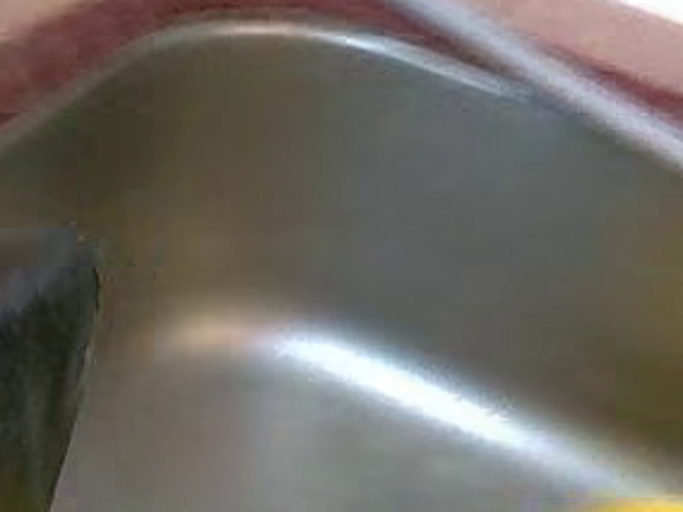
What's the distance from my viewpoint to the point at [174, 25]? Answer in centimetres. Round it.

30 cm

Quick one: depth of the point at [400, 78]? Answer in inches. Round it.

13 in

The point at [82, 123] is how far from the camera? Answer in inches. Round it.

11 in

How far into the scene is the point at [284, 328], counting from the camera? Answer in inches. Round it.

15 in

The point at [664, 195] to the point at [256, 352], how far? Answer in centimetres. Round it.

16 cm

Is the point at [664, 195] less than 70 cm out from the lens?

Yes

